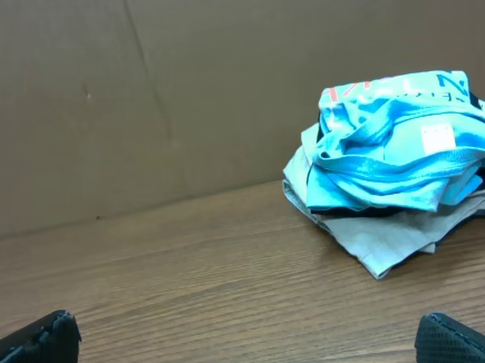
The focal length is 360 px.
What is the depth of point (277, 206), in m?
0.552
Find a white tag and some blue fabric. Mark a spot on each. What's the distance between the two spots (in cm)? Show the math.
White tag: pixel (436, 134), depth ~ 32.8 cm
Blue fabric: pixel (377, 170), depth ~ 34.3 cm
Difference across the image ~ 5.9 cm
Depth difference = 34.3 - 32.8 = 1.5 cm
Straight-line distance = sqrt(difference across the image**2 + depth difference**2) = sqrt(5.9**2 + 1.5**2) = 6.1 cm
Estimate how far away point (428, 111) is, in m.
0.346
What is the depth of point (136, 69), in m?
0.538
